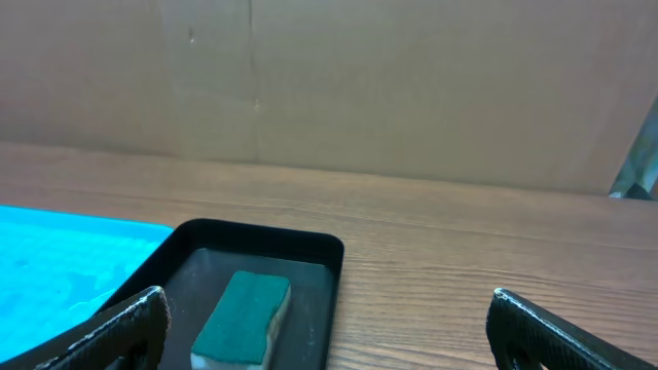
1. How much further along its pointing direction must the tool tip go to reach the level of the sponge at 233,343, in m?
0.107 m more.
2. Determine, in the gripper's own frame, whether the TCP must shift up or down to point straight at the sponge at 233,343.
Move the gripper down.
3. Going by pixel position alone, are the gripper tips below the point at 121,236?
Yes.
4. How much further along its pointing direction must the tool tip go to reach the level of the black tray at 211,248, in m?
0.254 m more.
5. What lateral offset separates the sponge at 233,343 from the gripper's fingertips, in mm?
Probably 71 mm left.
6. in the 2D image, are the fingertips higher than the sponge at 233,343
Yes.
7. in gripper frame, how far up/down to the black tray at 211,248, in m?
The gripper should go 0.162 m down.
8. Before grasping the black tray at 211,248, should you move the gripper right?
No.
